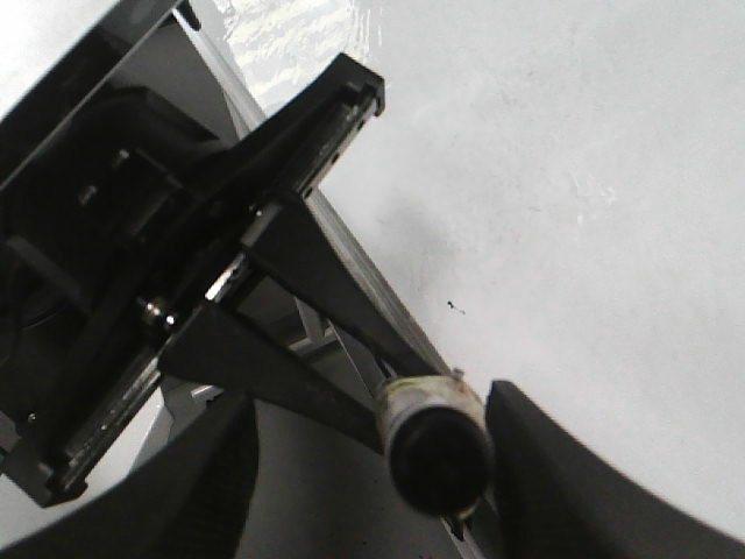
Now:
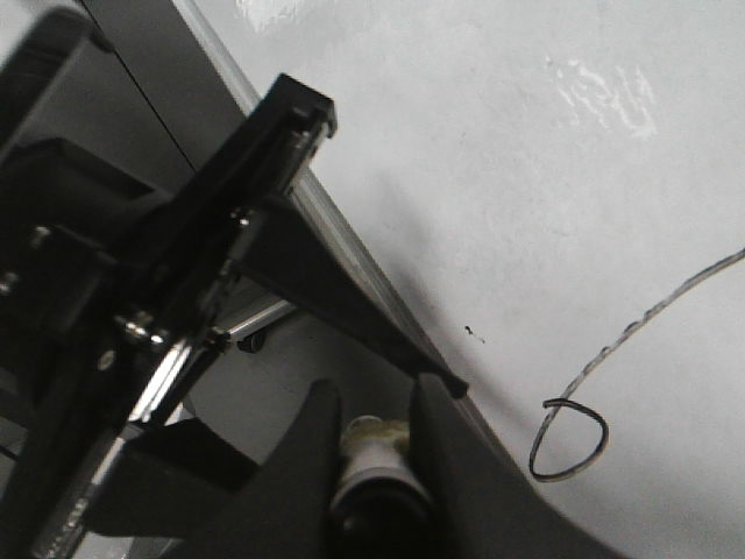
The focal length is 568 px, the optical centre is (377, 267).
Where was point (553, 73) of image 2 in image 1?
[532, 81]
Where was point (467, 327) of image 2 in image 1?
[449, 302]
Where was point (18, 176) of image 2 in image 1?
moved
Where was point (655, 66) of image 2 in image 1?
[615, 68]
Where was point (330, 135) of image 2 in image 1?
moved
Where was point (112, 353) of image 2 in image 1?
moved
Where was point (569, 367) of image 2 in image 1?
[539, 324]
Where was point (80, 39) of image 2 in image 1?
moved
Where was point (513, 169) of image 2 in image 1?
[497, 161]
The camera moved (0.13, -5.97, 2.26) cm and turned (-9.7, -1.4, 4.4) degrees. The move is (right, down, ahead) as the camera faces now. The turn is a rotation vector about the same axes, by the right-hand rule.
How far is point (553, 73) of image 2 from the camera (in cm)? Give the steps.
In image 1: (532, 81)
Lens distortion: small
With the camera's turn undone = (532, 81) rotated by (9.7, 1.4, -4.4) degrees = (540, -48)
Parallax in y = -48 − 73 = -121 px
Pixels from centre = -48 − 267 = -315 px
Depth = (focal length × move down − pixels from centre × move ahead) / parallax = (568 × (-5.97) − (-315) × 2.26) / (-121) = (-3390.96 − (-711.9)) / (-121) = -2679.06 / (-121) = 22.1 cm
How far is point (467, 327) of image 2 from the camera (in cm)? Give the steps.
In image 1: (449, 302)
Lens distortion: small
With the camera's turn undone = (449, 302) rotated by (9.7, 1.4, -4.4) degrees = (462, 199)
Parallax in y = 199 − 327 = -128 px
Pixels from centre = 199 − 267 = -68 px
Depth = (focal length × move down − pixels from centre × move ahead) / parallax = (568 × (-5.97) − (-68) × 2.26) / (-128) = (-3390.96 − (-153.68)) / (-128) = -3237.28 / (-128) = 25.3 cm
